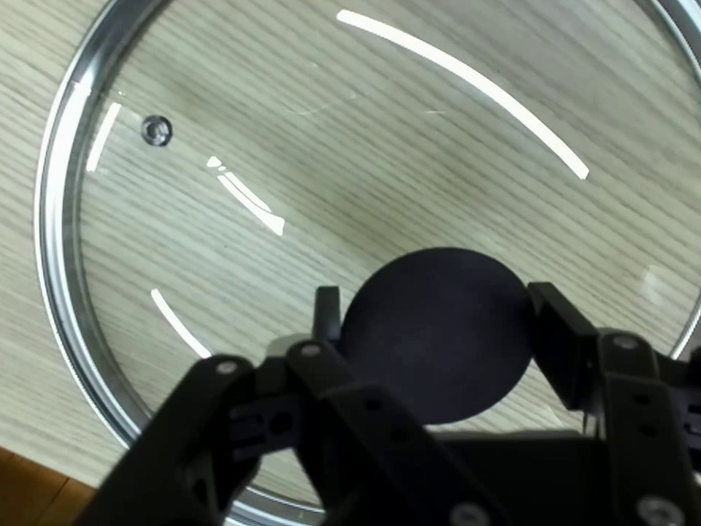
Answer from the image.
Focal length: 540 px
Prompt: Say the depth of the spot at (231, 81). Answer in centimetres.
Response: About 19.5 cm

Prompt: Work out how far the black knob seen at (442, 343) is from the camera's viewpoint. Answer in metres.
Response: About 0.146 m

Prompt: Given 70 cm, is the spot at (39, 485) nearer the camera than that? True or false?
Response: False

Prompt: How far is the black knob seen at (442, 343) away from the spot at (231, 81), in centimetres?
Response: About 12.2 cm

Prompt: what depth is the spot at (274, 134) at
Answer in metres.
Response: About 0.203 m

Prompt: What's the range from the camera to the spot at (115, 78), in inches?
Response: About 7.6 in

